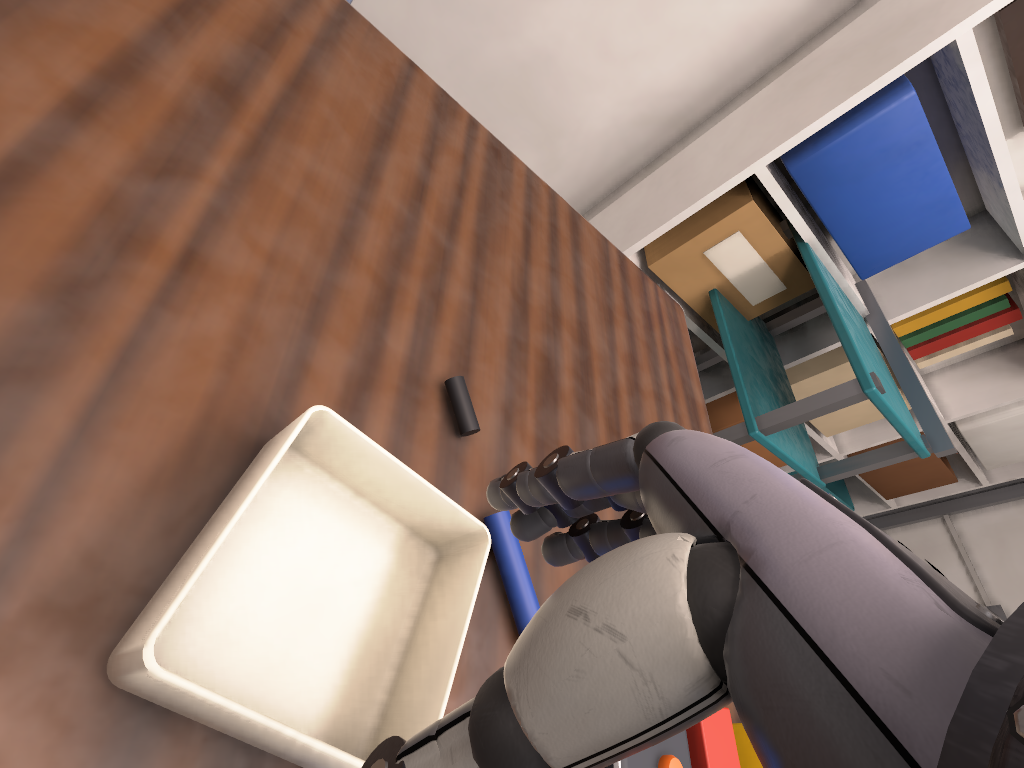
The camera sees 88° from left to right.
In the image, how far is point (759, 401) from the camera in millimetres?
1626

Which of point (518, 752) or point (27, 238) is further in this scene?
point (27, 238)

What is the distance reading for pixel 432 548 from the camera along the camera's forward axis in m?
0.341

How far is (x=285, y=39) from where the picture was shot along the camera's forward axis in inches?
18.15

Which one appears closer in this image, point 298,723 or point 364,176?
point 298,723

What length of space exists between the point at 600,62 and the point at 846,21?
0.645 m

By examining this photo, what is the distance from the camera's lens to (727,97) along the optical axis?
63.74 inches

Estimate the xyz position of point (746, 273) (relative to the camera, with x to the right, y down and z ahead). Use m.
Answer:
(0.774, -0.365, 1.762)

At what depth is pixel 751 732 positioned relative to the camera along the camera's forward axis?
0.062 m

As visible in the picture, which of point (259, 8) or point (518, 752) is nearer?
point (518, 752)

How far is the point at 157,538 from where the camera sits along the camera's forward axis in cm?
24.4

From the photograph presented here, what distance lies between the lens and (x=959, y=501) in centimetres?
319.6

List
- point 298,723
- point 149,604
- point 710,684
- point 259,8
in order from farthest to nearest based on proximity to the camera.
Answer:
1. point 259,8
2. point 298,723
3. point 149,604
4. point 710,684

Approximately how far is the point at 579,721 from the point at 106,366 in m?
0.282

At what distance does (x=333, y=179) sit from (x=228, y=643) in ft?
1.112

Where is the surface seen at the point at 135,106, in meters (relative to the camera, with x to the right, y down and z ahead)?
(-0.232, -0.171, 0.330)

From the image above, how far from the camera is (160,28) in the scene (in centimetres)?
36.9

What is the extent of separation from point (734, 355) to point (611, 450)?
1.667 meters

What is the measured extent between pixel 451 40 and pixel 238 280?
1.479 meters

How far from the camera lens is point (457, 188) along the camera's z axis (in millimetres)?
560

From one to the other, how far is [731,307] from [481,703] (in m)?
1.964

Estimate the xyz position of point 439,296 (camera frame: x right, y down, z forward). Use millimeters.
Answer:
(-63, -76, 463)

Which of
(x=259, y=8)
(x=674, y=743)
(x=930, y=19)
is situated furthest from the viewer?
(x=930, y=19)
